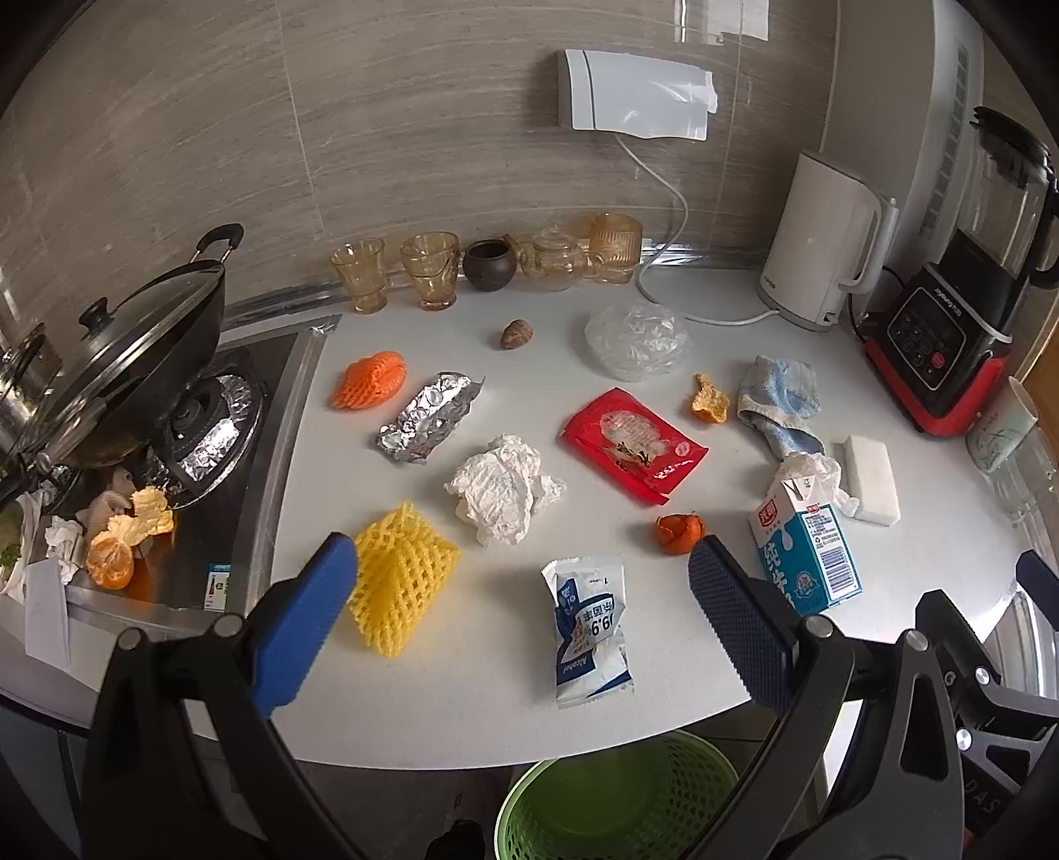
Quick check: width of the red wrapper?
4.5 inches.
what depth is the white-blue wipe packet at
10.0 inches.
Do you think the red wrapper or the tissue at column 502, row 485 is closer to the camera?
The tissue.
